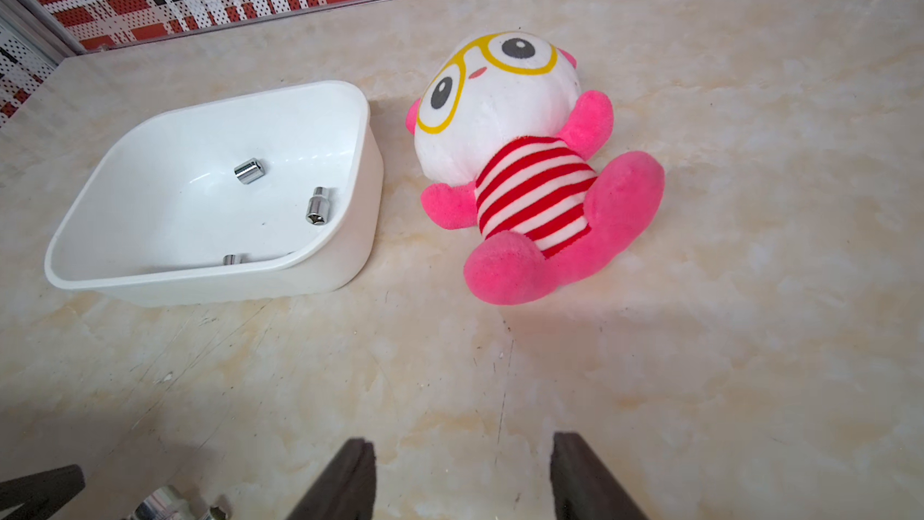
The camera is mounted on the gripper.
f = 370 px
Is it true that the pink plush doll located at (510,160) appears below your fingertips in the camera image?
No.

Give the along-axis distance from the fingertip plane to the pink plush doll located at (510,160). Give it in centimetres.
Roughly 15.7 centimetres.

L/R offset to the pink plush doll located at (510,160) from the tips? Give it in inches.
Roughly 1.2 inches to the right for the pink plush doll located at (510,160).

